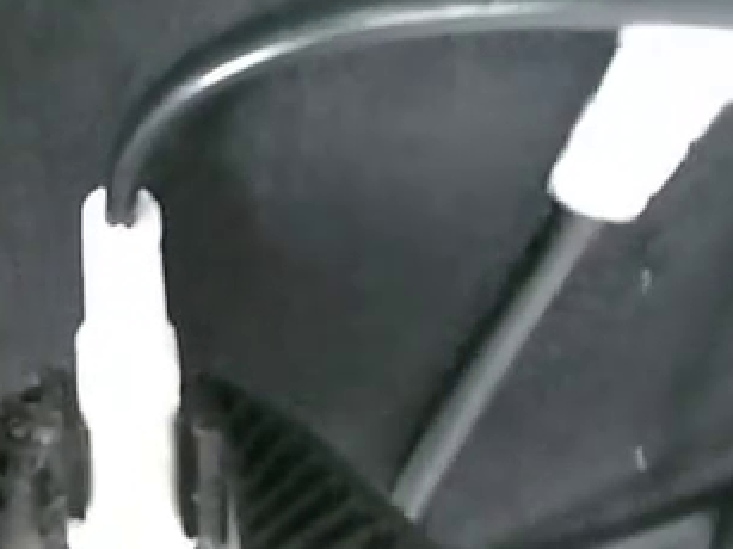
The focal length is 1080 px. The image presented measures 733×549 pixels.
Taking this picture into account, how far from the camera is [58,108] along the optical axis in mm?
105

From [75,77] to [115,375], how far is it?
0.104ft

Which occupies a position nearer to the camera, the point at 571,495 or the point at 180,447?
the point at 180,447

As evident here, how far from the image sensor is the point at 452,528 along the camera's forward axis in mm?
154

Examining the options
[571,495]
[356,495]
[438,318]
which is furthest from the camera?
[571,495]

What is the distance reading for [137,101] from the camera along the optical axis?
0.106 m

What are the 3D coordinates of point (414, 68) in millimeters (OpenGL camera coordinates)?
(5, 20, -107)

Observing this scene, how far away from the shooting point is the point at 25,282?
0.118 meters

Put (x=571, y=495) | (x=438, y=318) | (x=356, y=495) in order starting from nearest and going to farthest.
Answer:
(x=356, y=495) < (x=438, y=318) < (x=571, y=495)

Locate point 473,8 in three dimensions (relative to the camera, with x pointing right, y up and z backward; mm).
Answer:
(10, 24, -101)

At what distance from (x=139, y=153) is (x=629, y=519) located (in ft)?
0.288

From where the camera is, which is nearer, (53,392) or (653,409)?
(53,392)

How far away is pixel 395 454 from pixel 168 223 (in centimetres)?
4.8

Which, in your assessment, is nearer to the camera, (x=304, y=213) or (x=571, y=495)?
(x=304, y=213)

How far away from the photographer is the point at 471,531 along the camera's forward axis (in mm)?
154

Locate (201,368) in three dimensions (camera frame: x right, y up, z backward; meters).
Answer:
(-0.020, -0.012, -0.130)

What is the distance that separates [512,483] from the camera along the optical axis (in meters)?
0.148

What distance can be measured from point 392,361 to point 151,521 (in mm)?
35

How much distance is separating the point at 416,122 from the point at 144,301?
0.110 ft

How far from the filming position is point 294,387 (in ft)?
0.440

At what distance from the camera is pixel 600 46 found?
0.108 m

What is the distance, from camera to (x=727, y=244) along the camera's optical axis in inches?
4.93
